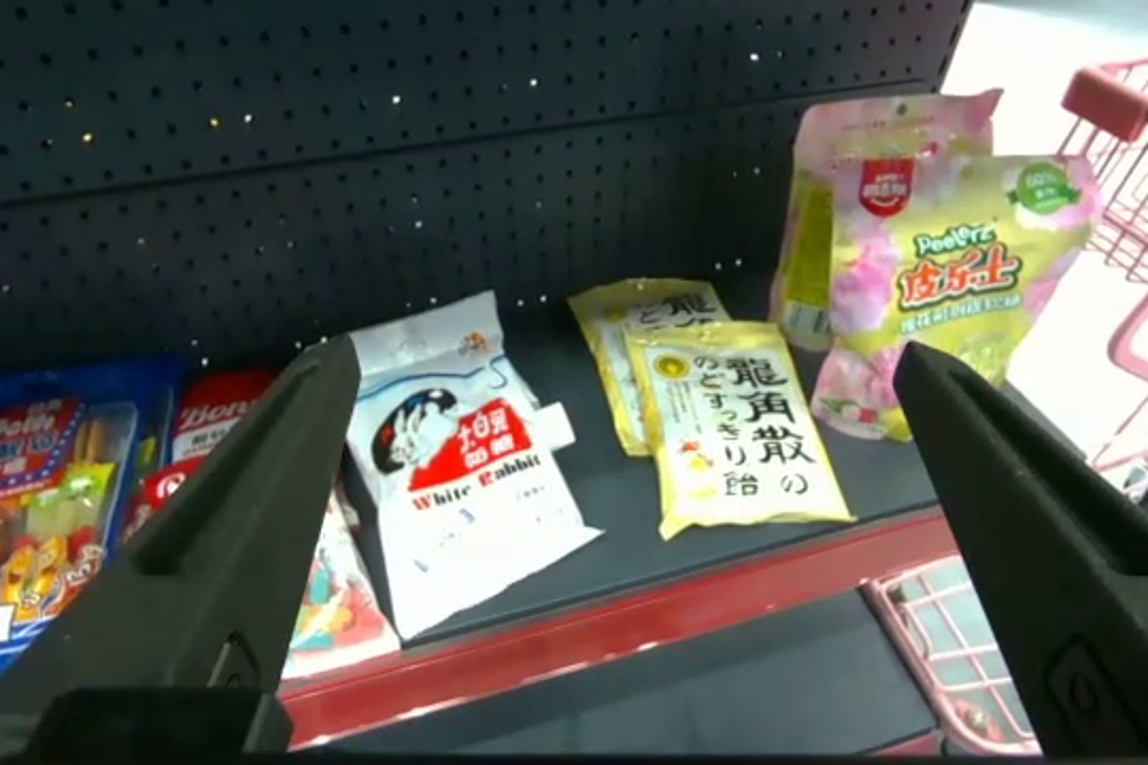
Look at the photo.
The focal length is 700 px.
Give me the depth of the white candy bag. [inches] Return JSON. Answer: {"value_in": 17.9}
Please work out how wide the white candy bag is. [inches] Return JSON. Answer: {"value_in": 4.7}
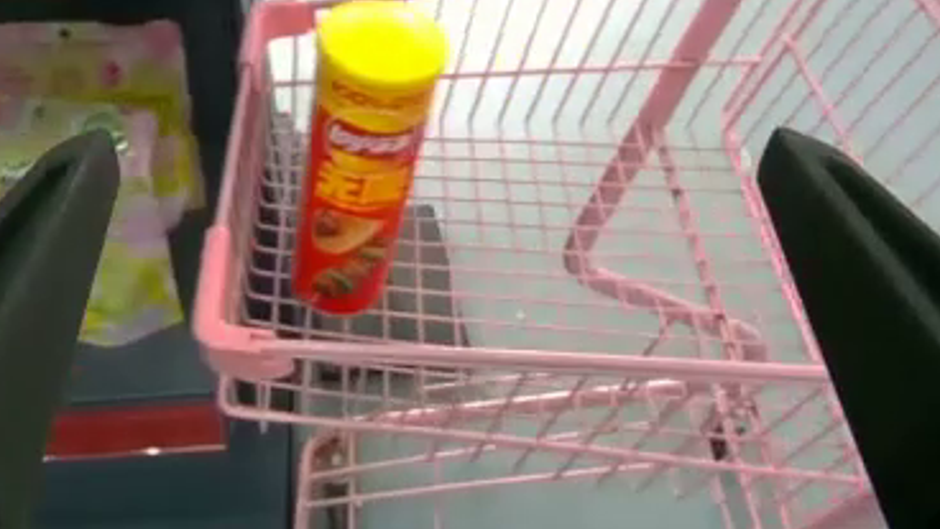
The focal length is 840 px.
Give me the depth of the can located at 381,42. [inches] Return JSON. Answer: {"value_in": 17.2}
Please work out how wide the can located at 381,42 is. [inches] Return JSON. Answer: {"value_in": 2.3}
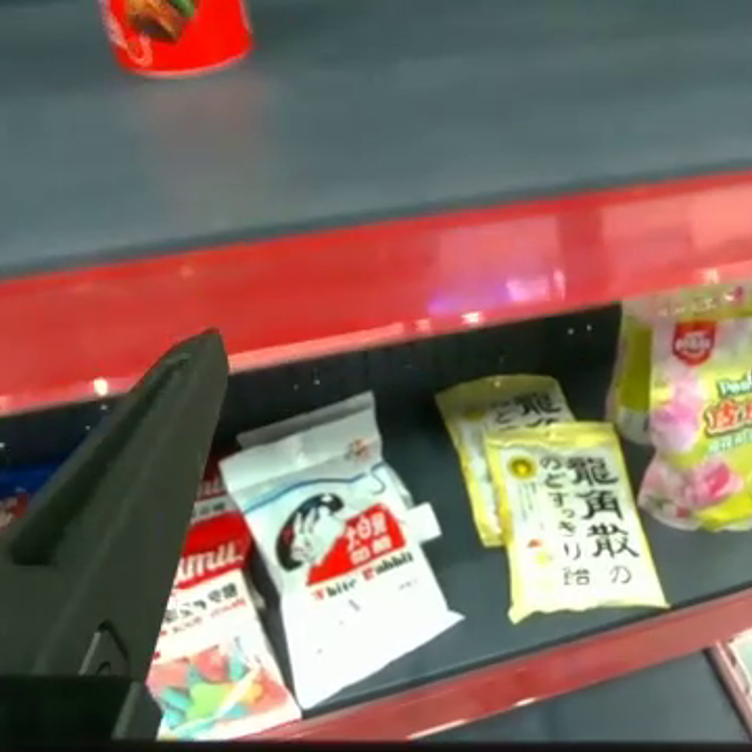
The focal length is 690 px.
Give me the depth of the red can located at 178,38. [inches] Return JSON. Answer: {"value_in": 12.4}
